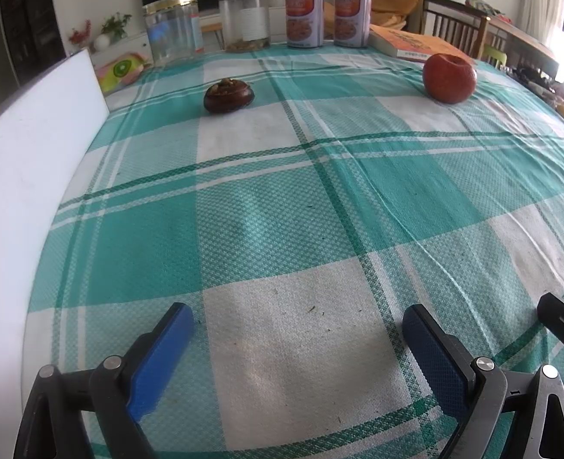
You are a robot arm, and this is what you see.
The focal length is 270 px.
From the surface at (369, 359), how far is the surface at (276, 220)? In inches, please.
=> 3.4
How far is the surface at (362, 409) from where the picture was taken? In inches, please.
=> 3.3
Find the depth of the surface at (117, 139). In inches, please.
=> 8.8
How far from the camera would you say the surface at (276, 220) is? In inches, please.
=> 5.7
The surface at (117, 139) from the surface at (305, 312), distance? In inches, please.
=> 9.7
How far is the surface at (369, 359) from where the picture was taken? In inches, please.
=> 3.8
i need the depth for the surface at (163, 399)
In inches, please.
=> 3.5
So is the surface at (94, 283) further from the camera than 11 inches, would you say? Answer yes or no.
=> no
